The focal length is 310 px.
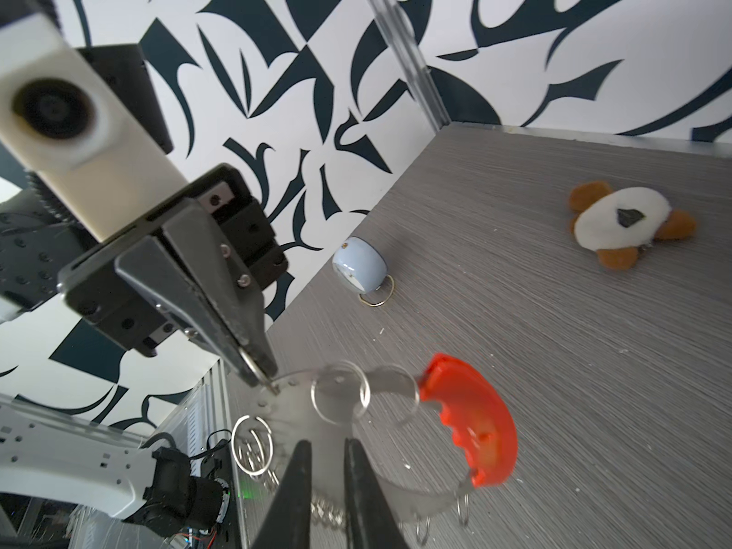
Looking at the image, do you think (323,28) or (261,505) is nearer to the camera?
(261,505)

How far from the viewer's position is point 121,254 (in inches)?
4.82

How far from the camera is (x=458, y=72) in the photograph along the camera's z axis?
1.956 ft

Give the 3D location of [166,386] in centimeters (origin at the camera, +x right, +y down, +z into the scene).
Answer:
(-48.4, 25.5, 68.6)

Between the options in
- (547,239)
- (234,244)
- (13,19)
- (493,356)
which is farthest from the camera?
(547,239)

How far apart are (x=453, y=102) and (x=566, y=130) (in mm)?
233

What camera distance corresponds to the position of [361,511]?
6.4 cm

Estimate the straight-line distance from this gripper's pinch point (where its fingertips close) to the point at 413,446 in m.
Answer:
0.318

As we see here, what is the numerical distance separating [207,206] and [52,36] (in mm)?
81

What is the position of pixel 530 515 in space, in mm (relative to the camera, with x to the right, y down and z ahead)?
(142, 198, 286)

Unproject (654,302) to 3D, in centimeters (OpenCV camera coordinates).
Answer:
(26.8, 2.5, 32.4)

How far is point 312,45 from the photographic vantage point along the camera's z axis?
0.557 m

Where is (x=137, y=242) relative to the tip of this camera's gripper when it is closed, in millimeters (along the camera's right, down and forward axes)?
(-89, -65, 32)

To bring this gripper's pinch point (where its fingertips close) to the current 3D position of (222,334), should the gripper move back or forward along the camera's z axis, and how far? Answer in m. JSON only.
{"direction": "forward", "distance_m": 0.017}

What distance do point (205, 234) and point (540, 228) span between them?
42.3cm

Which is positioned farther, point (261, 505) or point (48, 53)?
point (261, 505)

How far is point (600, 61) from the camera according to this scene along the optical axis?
1.374ft

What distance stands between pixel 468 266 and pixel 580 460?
0.238 m

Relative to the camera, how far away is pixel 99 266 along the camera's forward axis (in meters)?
0.122

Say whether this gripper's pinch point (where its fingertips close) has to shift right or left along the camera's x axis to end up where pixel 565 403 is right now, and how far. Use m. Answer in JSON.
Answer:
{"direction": "right", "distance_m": 0.200}

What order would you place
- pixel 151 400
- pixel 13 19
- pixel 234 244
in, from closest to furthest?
pixel 13 19, pixel 234 244, pixel 151 400

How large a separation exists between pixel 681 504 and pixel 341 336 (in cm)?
39.5

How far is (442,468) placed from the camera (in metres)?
0.341

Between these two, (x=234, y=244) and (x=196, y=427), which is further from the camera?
(x=196, y=427)

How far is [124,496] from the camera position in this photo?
342 mm

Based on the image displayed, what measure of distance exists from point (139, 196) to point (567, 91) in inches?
21.94

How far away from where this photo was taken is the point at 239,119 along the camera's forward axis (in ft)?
1.790
